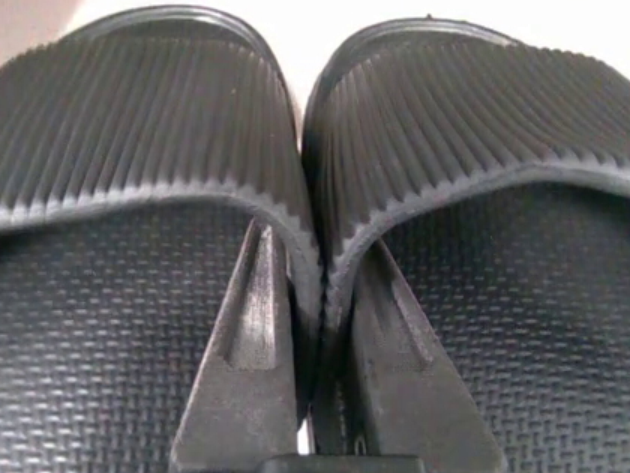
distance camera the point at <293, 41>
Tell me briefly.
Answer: Roughly 11.0 inches from the viewpoint.
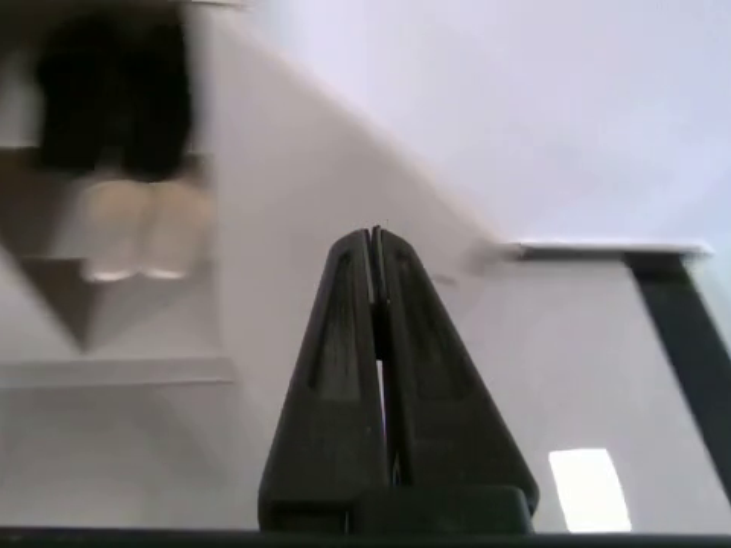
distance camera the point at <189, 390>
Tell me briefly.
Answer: Roughly 36.2 inches from the viewpoint.
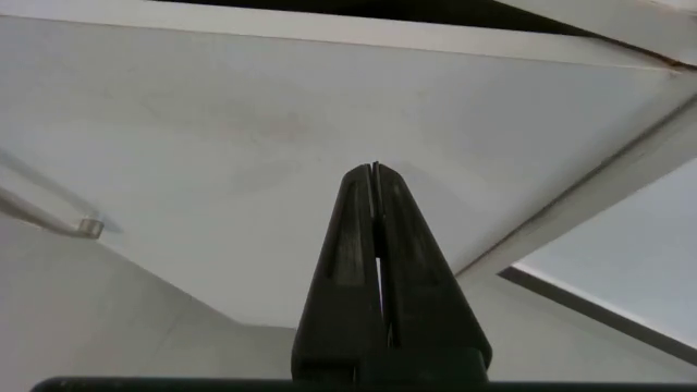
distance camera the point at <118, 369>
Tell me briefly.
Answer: Roughly 28.1 inches from the viewpoint.
